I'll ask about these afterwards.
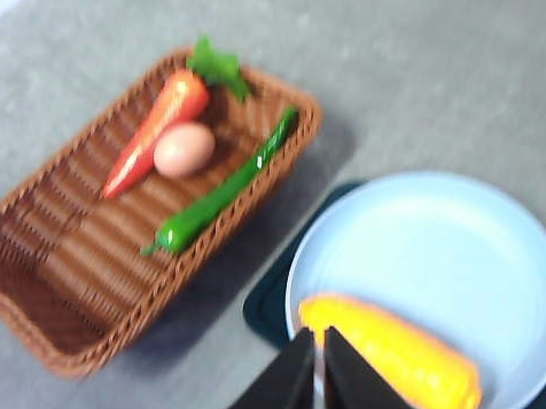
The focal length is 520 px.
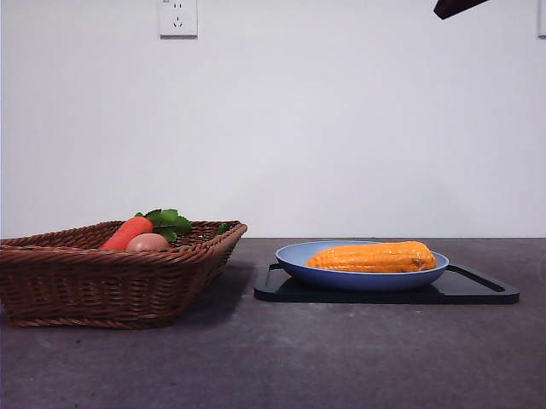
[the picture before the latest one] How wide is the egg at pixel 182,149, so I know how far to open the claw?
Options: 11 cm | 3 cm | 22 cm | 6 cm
6 cm
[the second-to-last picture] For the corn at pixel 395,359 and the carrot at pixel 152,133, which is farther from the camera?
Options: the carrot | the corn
the carrot
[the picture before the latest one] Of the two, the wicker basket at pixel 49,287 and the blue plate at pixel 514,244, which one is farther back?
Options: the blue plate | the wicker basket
the wicker basket
